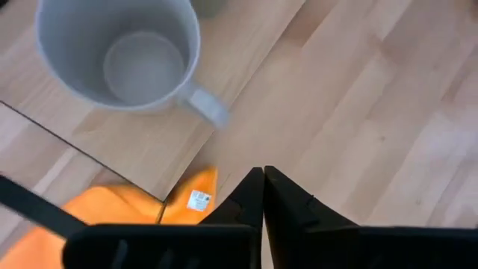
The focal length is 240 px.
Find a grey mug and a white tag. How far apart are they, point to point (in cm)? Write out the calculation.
Grey mug: pixel (119, 53), depth ≈ 25.0 cm
White tag: pixel (197, 199), depth ≈ 27.6 cm
Offset across the image ≈ 17.6 cm
Depth offset = 27.6 - 25.0 = 2.6 cm
Total distance = √(offset across the image² + depth offset²) = √(17.6² + 2.6²) = 17.8 cm
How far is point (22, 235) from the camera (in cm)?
26.4
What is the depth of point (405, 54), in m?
0.386
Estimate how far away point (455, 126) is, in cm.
40.0
